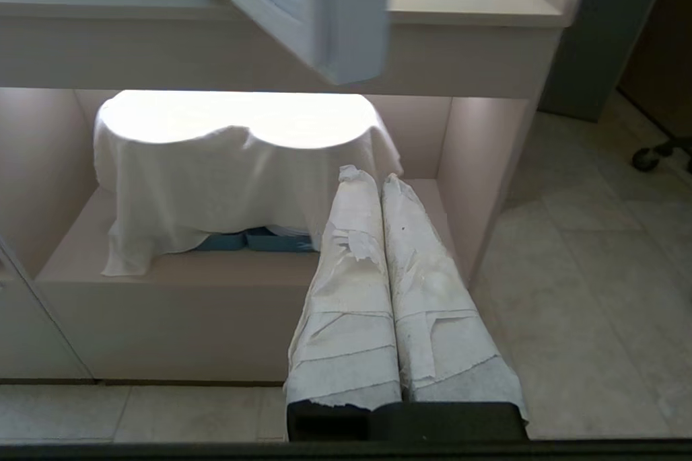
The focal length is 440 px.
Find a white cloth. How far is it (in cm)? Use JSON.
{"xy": [218, 162], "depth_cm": 76.8}
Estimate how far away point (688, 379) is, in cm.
116.1
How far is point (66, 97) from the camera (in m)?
0.91
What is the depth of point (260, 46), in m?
0.52
